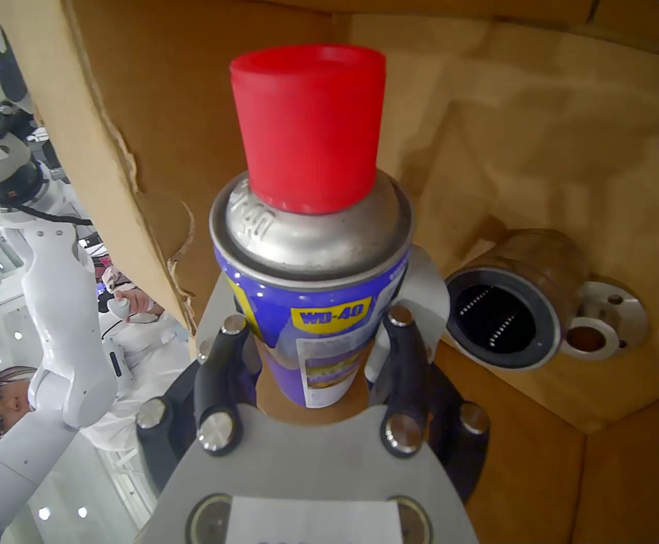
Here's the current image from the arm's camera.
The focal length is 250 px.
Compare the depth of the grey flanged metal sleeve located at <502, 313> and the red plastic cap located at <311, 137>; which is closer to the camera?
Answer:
The red plastic cap sits closer.
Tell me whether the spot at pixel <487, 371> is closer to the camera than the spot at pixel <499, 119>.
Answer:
no
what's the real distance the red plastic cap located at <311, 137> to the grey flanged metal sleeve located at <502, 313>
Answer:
~4.6 inches
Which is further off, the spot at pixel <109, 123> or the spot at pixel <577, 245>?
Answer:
The spot at pixel <577, 245>.
